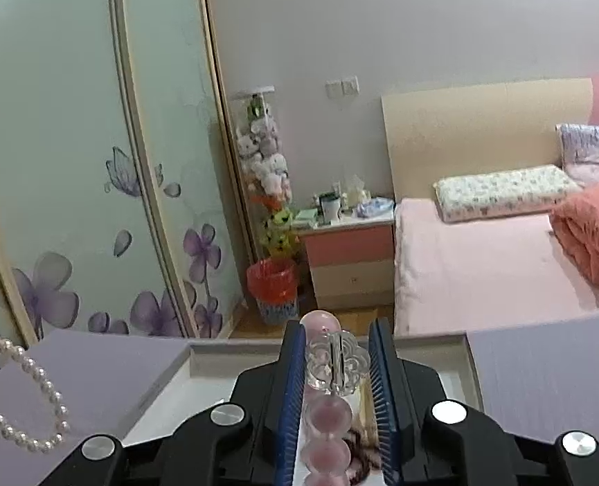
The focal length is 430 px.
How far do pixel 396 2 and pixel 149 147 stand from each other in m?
1.47

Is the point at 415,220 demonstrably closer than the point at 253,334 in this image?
Yes

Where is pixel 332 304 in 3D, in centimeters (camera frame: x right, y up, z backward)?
(16.9, -32.0, -219.2)

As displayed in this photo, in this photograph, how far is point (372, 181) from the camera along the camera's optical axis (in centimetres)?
229.9

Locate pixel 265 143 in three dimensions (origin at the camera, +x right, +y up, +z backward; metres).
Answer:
(-0.180, 0.512, -2.174)

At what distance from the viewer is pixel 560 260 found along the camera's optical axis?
4.008 feet

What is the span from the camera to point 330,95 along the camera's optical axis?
7.278ft

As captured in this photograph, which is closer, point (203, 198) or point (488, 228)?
point (488, 228)

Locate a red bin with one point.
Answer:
(273, 288)

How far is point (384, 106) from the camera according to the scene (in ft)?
6.97

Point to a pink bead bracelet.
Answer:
(329, 468)

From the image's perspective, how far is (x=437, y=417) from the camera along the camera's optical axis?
7.7cm

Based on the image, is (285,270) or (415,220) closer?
(415,220)

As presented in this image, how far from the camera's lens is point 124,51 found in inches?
58.05

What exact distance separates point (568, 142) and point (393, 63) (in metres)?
1.01

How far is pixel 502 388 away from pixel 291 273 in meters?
1.80

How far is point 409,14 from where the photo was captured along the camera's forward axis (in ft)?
6.50

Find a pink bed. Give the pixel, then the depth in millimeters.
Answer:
(547, 253), 1287 millimeters

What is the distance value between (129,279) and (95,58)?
829 millimetres

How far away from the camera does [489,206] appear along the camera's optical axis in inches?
67.13

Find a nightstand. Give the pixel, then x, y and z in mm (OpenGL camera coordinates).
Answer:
(346, 253), at (230, -53, -2087)
